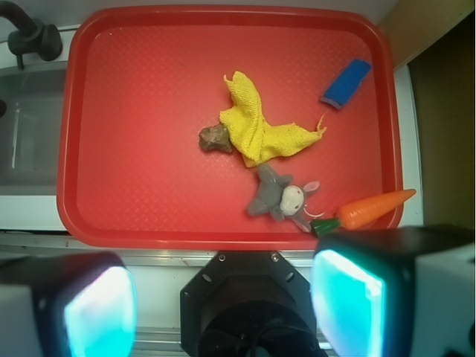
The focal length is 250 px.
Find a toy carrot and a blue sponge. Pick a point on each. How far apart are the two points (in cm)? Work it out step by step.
Toy carrot: pixel (368, 210), depth ≈ 27.4 cm
Blue sponge: pixel (346, 82), depth ≈ 29.2 cm
Difference in the image plane ≈ 15.5 cm
Depth difference = 29.2 - 27.4 = 1.8 cm
Distance = sqrt(difference in the image plane^2 + depth difference^2) = sqrt(15.5^2 + 1.8^2) = 15.6 cm
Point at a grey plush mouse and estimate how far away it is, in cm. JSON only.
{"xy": [282, 197], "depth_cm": 26.4}
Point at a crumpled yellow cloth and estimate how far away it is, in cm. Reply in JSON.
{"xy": [260, 126], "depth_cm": 27.4}
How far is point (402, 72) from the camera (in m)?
0.316
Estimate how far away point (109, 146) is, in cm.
31.0
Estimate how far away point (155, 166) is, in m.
0.305
